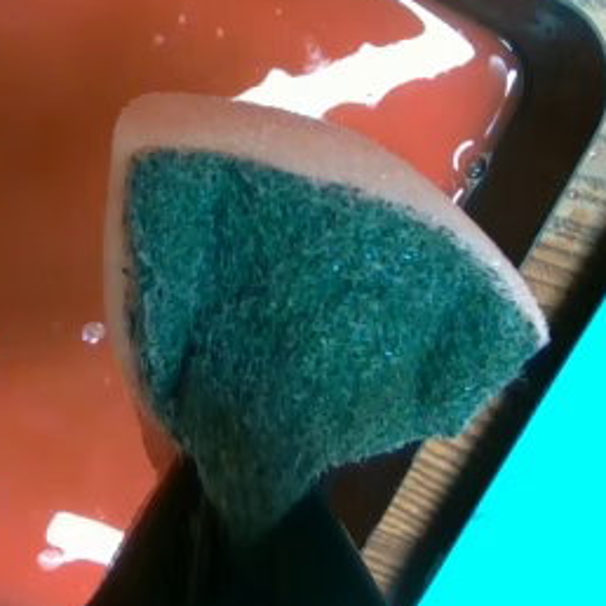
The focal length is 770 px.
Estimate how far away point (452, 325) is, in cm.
8.5
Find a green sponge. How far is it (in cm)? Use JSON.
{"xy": [332, 334], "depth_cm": 8.1}
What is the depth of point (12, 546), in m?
0.251
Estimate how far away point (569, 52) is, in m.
0.211
